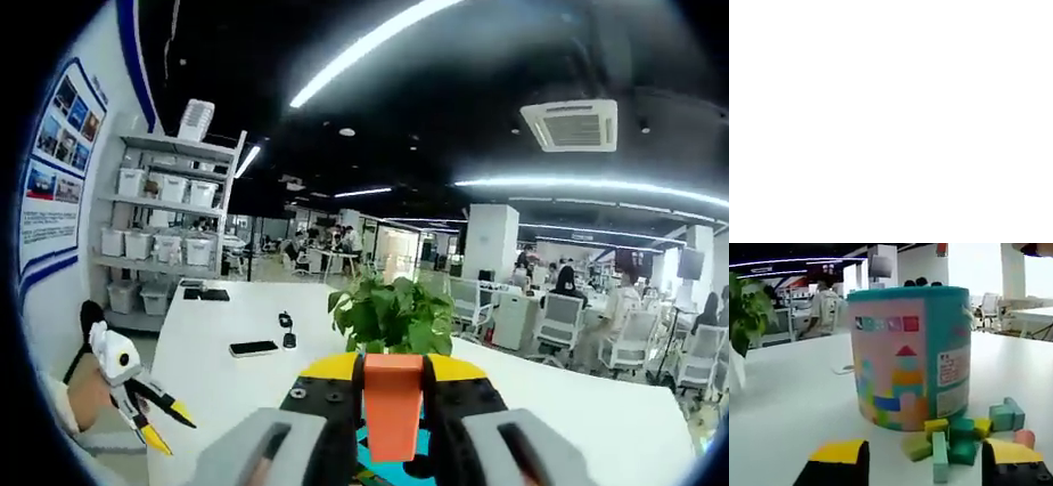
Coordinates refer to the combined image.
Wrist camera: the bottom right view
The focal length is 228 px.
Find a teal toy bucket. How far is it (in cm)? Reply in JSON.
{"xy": [910, 358], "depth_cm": 29.4}
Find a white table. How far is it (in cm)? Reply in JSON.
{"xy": [754, 437], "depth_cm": 26.6}
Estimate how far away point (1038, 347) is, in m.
0.79
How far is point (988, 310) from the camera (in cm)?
453.6
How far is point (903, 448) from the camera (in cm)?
26.2
